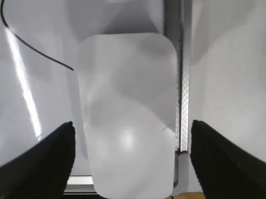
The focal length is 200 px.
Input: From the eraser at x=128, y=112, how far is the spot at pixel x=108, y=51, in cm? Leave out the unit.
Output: 4.2
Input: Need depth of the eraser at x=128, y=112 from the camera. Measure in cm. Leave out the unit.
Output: 13.7
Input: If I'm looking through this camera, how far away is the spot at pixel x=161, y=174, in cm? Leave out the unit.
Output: 15.6
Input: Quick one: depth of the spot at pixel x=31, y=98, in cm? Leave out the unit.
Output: 17.4
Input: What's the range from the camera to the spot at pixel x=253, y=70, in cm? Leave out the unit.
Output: 15.7
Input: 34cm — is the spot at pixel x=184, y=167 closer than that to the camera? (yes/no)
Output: yes
